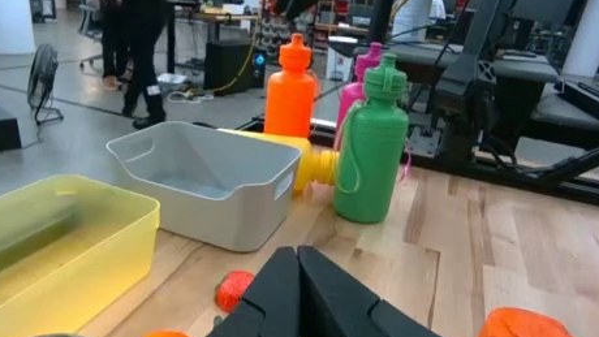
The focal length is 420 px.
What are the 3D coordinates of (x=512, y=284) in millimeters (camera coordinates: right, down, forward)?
(214, 118, 441)

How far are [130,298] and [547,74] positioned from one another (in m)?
0.970

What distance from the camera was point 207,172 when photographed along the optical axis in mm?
553

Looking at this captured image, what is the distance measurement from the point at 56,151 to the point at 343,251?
298.5 cm

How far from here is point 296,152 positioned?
19.79 inches

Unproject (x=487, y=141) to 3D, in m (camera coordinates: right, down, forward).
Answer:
(0.339, -0.048, 0.803)

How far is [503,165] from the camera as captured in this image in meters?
0.737

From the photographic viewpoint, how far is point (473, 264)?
466mm

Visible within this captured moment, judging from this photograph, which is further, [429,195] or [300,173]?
[429,195]

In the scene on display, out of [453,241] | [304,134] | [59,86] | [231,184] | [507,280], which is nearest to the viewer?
[507,280]

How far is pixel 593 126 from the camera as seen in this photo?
0.942 meters

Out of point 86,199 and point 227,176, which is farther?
point 227,176

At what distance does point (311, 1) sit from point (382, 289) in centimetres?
33.6

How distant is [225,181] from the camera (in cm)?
54.8

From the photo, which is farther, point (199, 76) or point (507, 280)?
point (199, 76)

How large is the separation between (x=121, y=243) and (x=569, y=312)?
409mm

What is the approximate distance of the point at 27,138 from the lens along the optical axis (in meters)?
2.959

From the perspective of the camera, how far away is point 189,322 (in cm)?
32.5

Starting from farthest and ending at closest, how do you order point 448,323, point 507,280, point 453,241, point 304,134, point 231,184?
point 304,134 → point 231,184 → point 453,241 → point 507,280 → point 448,323

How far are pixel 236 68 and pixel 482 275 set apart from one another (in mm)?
4739

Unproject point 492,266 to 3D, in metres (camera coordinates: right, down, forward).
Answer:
(0.207, 0.106, 0.469)

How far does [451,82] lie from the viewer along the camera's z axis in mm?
693

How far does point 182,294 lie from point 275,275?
11.79 inches
